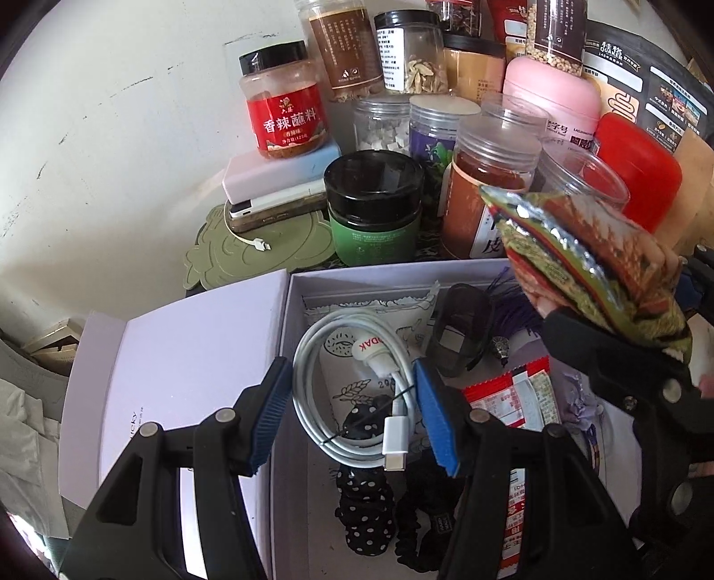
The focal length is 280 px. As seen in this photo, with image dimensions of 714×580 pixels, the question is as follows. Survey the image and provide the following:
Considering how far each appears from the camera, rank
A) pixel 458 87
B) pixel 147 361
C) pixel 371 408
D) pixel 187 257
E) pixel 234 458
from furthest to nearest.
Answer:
pixel 187 257 > pixel 458 87 > pixel 147 361 > pixel 371 408 > pixel 234 458

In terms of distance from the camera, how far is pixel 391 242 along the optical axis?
0.636 ft

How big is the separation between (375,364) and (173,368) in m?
0.136

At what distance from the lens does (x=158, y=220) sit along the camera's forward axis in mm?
294

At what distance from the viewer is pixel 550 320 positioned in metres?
0.065

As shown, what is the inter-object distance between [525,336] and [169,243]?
16.97 inches

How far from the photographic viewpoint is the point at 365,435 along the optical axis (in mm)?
111

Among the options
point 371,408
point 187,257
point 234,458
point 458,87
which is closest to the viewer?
point 234,458

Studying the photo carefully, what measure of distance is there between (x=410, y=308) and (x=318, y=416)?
79 mm

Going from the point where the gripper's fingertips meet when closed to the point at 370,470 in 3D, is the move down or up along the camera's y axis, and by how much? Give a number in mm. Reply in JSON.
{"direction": "down", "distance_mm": 50}

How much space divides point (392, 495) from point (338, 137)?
0.304 m

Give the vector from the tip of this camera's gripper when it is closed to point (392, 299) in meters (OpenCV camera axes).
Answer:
(0.025, -0.027, 0.038)

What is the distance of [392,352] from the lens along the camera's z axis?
0.119 m

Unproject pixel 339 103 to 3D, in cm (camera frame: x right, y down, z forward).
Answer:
(-1.3, -17.6, 22.0)

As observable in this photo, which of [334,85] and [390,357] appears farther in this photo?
[334,85]

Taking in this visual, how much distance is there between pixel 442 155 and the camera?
18.8cm

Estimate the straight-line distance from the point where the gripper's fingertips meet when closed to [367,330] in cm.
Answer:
1.7

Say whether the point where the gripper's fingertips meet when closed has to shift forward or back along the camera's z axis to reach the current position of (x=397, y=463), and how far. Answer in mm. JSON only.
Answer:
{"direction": "back", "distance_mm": 41}

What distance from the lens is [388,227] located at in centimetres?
18.4

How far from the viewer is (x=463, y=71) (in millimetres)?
183

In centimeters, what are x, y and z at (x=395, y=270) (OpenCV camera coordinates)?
(2.5, -1.0, 16.0)

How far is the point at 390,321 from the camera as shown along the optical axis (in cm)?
14.7

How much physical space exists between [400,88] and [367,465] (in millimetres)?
264

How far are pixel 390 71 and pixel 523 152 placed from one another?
0.134 m

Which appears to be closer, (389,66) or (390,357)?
(390,357)

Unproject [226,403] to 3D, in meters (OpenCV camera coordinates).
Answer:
(-0.065, 0.059, 0.121)

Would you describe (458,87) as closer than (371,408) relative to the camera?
No
